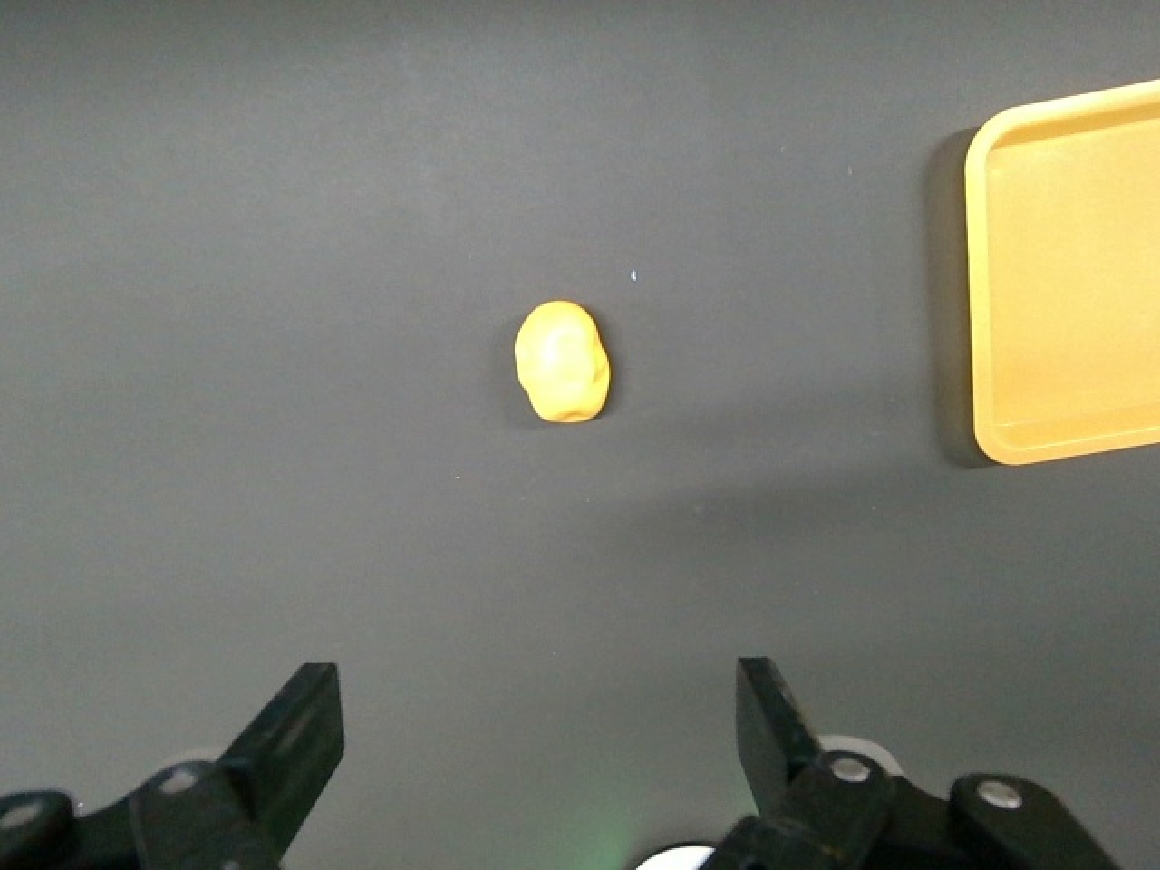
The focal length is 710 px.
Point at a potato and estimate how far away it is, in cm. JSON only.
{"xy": [564, 363], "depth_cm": 51.0}
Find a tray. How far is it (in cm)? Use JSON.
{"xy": [1068, 272], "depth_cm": 53.3}
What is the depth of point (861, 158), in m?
0.519
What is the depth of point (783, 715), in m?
0.123
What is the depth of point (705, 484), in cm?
58.6
